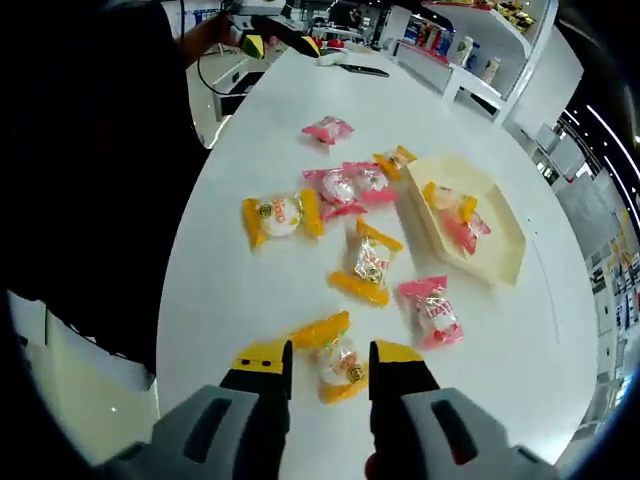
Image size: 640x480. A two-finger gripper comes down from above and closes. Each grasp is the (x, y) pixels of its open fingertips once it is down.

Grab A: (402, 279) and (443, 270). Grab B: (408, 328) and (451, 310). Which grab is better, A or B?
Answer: B

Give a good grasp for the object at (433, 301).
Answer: [[395, 330], [460, 306]]

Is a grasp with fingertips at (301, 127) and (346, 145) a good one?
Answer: Yes

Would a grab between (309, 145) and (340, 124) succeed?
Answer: Yes

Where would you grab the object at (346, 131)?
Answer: [[309, 120], [356, 144]]

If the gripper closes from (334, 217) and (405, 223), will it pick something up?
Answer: No

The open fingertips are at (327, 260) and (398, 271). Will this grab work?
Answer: Yes

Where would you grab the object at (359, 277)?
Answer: [[340, 248], [396, 275]]

